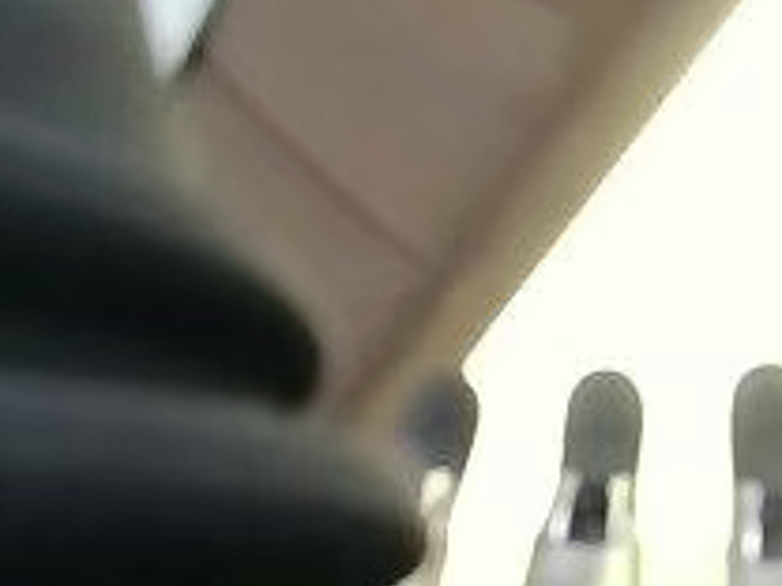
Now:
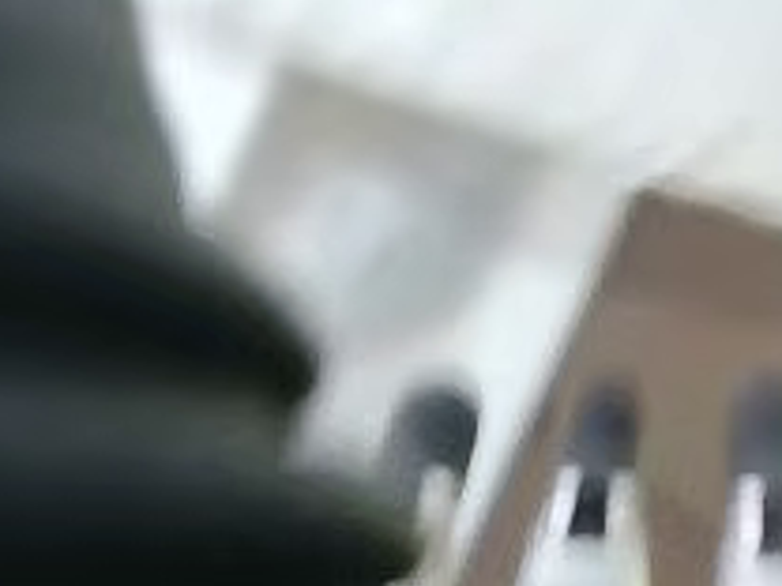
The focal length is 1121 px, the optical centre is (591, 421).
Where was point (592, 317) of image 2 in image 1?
out of view
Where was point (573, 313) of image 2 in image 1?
out of view
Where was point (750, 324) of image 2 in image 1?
out of view
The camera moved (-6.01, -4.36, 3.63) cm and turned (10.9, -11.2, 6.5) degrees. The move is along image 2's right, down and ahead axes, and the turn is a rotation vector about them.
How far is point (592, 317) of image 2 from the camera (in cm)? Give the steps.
Match in image 1: out of view, so can't triangulate
Depth by eye ≈ 46.8 cm
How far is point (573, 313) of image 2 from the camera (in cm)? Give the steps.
Match in image 1: out of view, so can't triangulate
Depth by eye ≈ 47.0 cm
